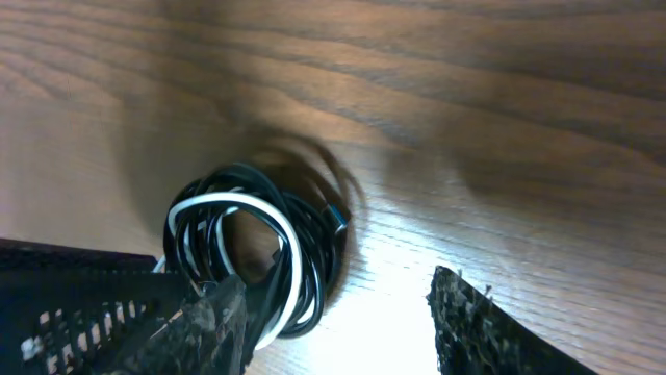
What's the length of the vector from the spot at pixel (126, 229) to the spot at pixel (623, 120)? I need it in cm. Somewhere around 25.8 cm.
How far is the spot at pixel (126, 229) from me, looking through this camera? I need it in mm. The depth is 221 mm.
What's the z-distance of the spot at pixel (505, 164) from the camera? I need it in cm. Maybe 12.0 cm.
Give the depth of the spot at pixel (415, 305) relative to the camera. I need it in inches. About 5.5 in from the camera.
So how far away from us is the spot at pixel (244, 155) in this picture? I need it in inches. Somewhere near 6.8 in.
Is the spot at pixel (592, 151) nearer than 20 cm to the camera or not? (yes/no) yes
